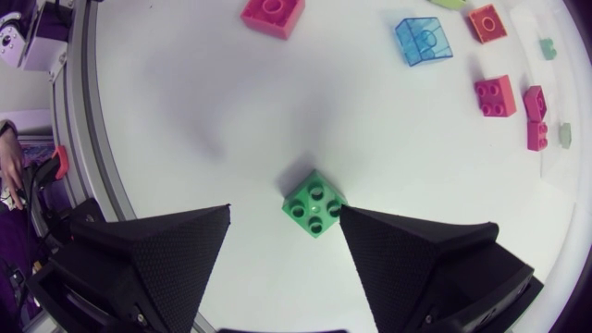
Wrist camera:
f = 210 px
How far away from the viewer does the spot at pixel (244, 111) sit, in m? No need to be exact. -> ~0.14 m
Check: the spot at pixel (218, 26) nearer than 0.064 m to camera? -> No
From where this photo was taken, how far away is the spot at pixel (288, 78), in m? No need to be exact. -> ~0.14 m
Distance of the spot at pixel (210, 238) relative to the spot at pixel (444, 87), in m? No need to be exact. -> ~0.18 m
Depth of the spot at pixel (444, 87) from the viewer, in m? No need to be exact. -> ~0.12 m
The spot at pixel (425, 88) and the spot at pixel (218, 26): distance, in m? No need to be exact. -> ~0.16 m
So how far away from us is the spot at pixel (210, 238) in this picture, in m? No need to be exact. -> ~0.08 m
